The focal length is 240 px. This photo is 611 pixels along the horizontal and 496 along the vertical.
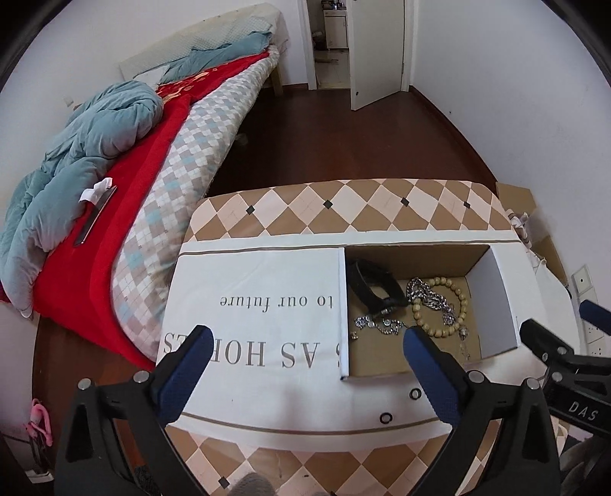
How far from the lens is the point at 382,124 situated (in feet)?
4.27

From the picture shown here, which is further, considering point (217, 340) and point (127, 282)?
point (127, 282)

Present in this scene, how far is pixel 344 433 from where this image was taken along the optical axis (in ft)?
0.62

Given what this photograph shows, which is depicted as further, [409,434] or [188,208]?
[188,208]

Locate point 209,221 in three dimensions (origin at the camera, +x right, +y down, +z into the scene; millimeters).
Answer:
(-160, -62, 358)

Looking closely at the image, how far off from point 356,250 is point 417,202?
0.19 m

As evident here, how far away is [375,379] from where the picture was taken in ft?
0.71

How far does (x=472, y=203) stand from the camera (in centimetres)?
32.7

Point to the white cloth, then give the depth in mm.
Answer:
(259, 278), 295 mm

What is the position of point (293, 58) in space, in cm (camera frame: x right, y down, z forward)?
(-11.6, -172.8, 147.2)

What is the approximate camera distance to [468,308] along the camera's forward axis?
0.24 metres

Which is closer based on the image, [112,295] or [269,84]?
[112,295]

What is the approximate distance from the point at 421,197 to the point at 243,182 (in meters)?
0.95

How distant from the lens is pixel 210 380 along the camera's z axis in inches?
9.08

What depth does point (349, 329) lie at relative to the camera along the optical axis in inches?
9.77

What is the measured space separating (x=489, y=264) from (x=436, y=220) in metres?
0.13

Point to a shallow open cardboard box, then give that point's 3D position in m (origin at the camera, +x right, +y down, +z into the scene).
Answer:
(496, 301), at (0.207, 0.046, 0.191)

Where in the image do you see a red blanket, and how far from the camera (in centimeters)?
[126, 183], 38.3 centimeters

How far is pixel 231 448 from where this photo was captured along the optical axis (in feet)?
0.61

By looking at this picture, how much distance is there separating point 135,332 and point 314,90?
222.9cm
